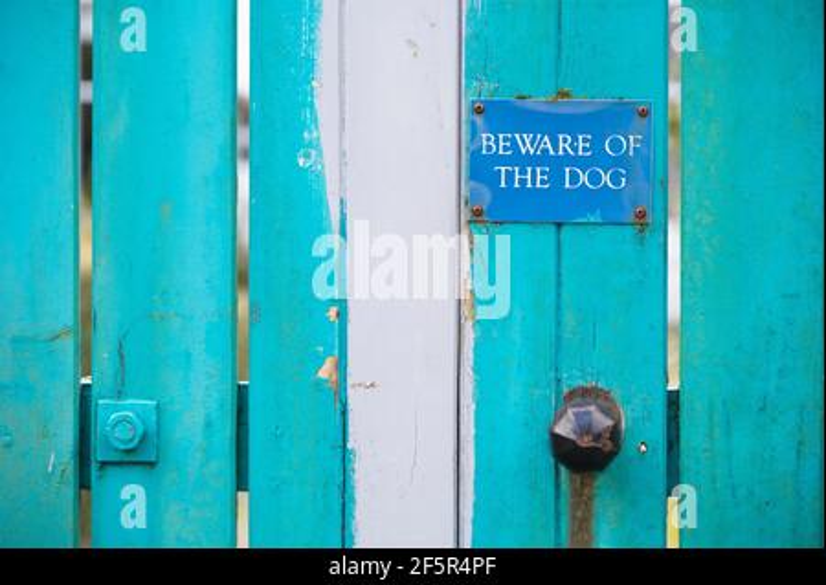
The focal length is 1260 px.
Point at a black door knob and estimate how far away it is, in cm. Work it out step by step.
Location: (586, 430)
Endpoints: (579, 472), (595, 387)
Size in the image = √((595 − 579)² + (472 − 387)²) = 86 px
Physical size ≈ 6.8 cm
Distance = focal length × physical size ÷ size in the image = 1260 × 6.8 ÷ 86 = 99.6 cm
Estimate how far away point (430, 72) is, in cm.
103.4
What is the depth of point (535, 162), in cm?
103.2
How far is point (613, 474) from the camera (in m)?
1.037
